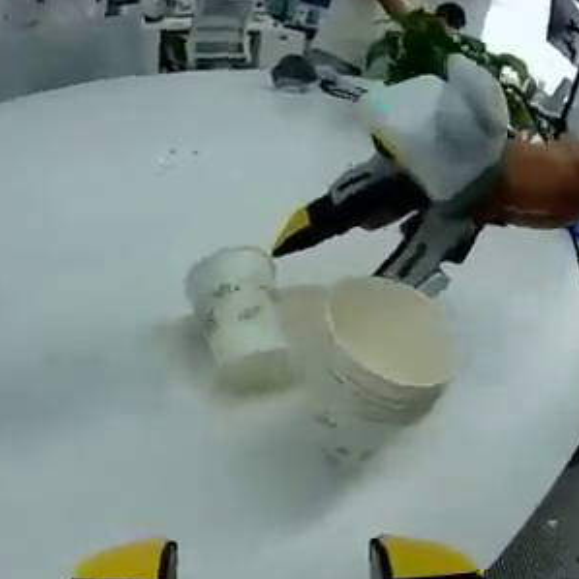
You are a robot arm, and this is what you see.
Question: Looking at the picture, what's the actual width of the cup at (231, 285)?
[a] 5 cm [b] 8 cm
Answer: [a]

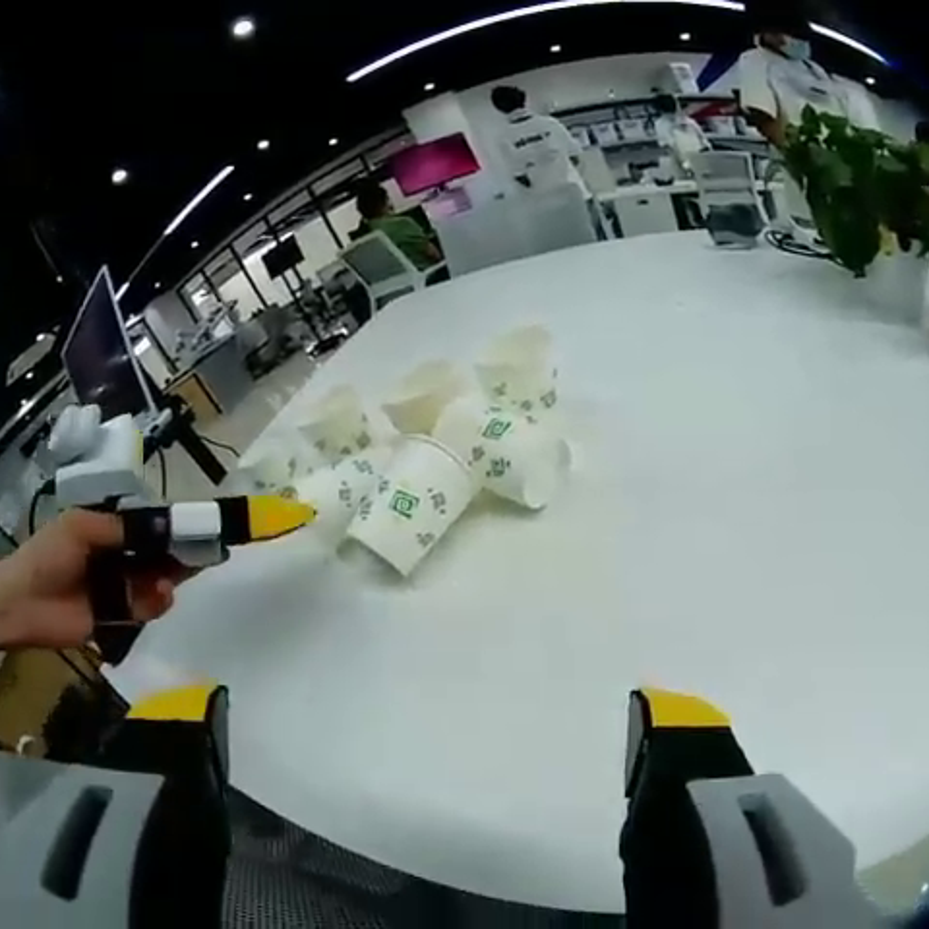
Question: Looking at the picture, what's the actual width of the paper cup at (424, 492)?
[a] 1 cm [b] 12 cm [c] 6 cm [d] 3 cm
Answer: [c]

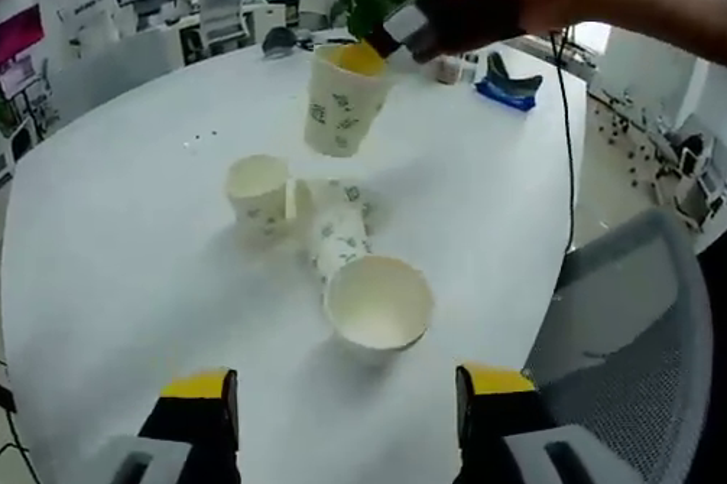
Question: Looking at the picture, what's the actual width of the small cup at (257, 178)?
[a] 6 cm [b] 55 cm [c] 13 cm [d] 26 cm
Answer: [a]

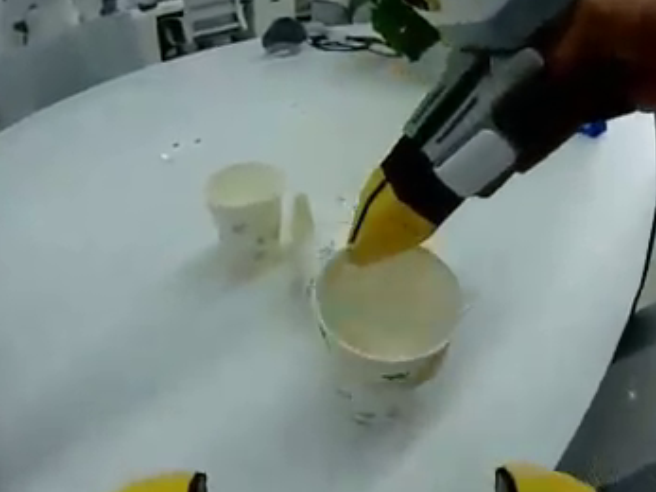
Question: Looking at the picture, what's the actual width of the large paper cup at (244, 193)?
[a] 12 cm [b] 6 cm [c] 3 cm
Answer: [b]

